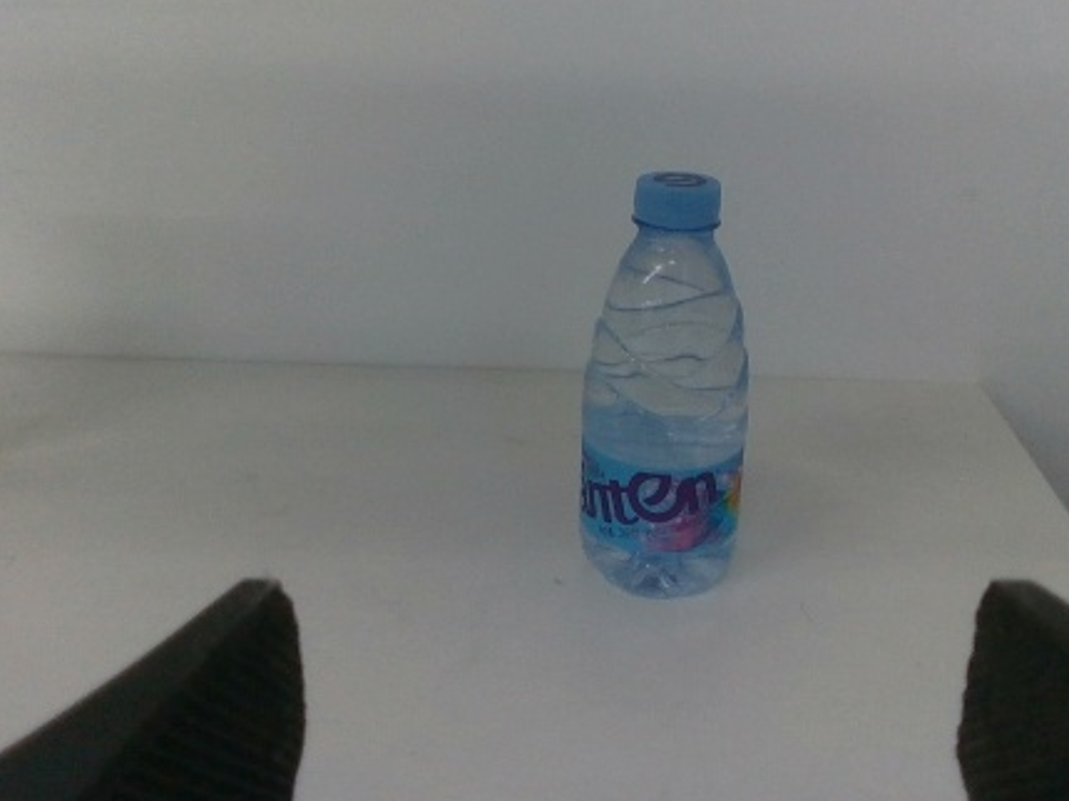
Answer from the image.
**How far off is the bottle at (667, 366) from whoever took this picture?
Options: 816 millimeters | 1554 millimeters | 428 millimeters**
428 millimeters

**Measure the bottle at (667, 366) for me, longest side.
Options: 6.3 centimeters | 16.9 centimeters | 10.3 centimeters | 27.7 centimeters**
16.9 centimeters

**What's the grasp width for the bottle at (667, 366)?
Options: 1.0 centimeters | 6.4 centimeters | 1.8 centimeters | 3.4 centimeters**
6.4 centimeters

